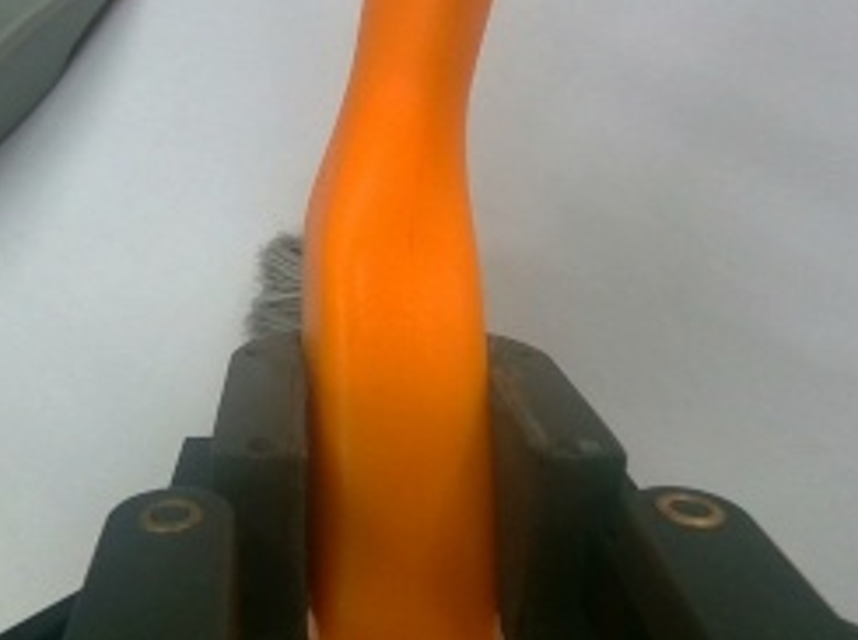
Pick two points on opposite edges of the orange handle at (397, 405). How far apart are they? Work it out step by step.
Physical size: about 1.9 cm
Opposite edges: (313, 405), (485, 405)
Size in pixels = 485 - 313 = 172 px
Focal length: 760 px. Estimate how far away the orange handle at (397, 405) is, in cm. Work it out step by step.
Distance from the camera = focal length * physical size / size in pixels = 760 * 1.9 / 172 = 8.4 cm
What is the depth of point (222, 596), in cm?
6.2
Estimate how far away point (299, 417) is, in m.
0.081
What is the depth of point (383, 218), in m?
0.079
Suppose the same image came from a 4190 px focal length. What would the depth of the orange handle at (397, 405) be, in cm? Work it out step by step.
Distance from the camera = focal length * physical size / size in pixels = 4190 * 1.9 / 172 = 46.3 cm
